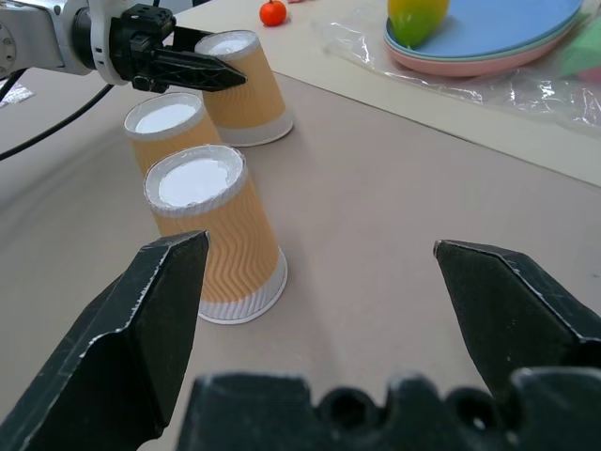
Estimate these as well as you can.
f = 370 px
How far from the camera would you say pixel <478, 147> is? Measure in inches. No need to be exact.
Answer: Pixel <478, 147> sits 13 in from the camera.
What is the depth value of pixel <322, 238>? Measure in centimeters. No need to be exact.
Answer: From where the picture was taken, pixel <322, 238> is about 27 cm away.
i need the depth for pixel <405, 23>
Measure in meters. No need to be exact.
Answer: The distance from the camera to pixel <405, 23> is 0.41 m.
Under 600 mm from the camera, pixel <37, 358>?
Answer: Yes.
